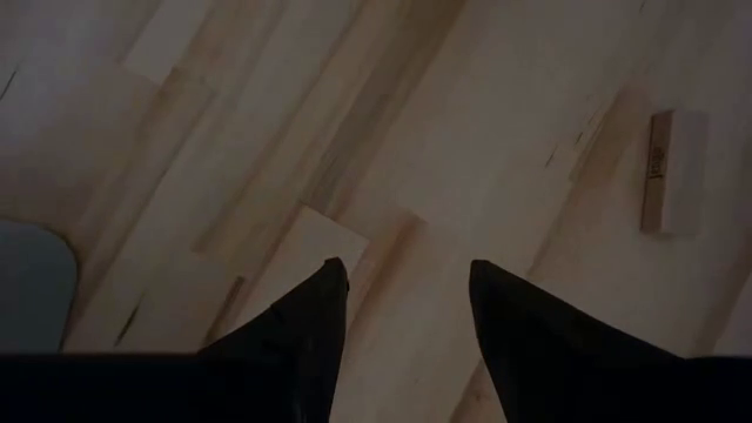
The estimate for the length of the pale wooden block located at (672,209) is 74 mm.
From the viewpoint of this photo, the pale wooden block located at (672,209) is 226 mm away.
